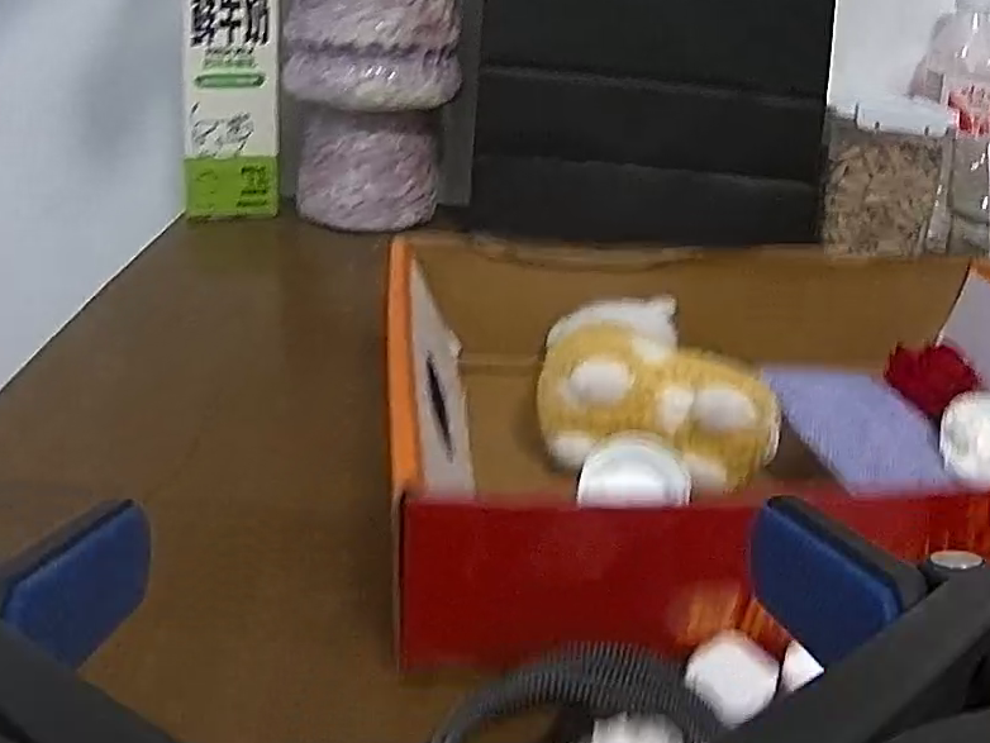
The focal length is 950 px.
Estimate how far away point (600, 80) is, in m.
0.657
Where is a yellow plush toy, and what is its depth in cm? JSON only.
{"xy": [651, 401], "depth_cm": 37.1}
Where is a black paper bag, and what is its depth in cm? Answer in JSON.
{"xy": [657, 34], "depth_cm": 64.3}
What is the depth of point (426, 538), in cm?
25.6
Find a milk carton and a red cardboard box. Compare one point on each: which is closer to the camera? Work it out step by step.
Milk carton: pixel (233, 72), depth ≈ 68.4 cm
Red cardboard box: pixel (588, 572), depth ≈ 26.3 cm
Depths: 26.3 < 68.4
Answer: red cardboard box
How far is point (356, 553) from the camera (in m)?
0.340
